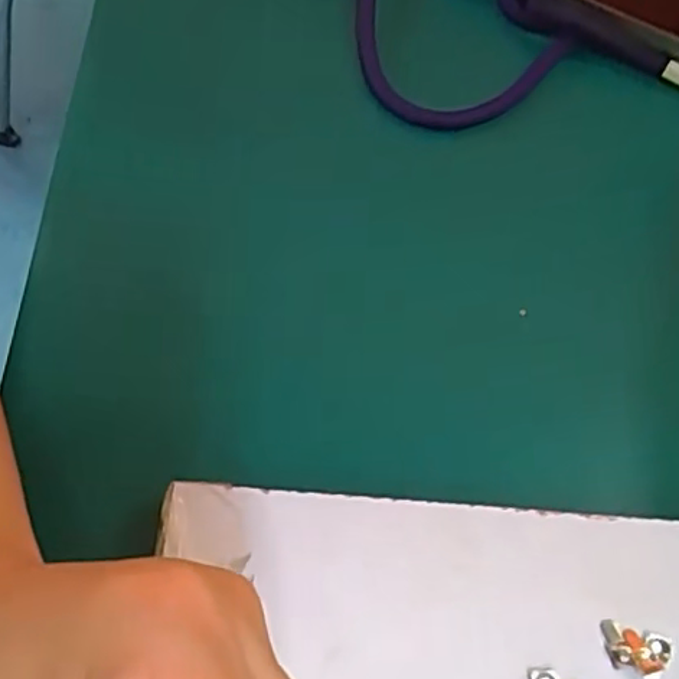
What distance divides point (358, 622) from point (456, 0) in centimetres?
29.8

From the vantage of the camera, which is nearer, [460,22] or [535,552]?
[535,552]

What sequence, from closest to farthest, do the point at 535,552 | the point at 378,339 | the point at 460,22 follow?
the point at 535,552, the point at 460,22, the point at 378,339

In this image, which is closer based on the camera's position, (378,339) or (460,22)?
(460,22)

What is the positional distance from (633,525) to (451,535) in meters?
0.06

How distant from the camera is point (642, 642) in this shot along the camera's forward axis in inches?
9.59

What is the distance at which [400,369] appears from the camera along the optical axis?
0.53 m

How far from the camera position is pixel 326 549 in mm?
253

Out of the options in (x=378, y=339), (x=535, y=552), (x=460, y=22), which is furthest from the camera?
(x=378, y=339)

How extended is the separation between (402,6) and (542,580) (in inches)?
10.91

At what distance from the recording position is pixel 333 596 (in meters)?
0.25

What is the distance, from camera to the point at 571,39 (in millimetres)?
385

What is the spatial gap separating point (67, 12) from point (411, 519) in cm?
146.3

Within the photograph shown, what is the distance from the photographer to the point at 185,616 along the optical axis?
138 millimetres

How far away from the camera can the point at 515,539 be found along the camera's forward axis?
25.7 centimetres

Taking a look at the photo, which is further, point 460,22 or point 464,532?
point 460,22

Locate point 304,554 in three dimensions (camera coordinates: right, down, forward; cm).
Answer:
(-1.1, 6.8, 25.2)

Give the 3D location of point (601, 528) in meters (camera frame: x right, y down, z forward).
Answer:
(0.083, 0.060, 0.259)

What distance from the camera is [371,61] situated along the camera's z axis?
374 mm

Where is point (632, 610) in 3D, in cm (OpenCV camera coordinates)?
(8.8, 8.2, 24.8)

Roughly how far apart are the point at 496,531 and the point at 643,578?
4.6 centimetres

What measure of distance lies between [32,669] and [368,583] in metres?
0.13

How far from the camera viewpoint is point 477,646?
24.2 cm
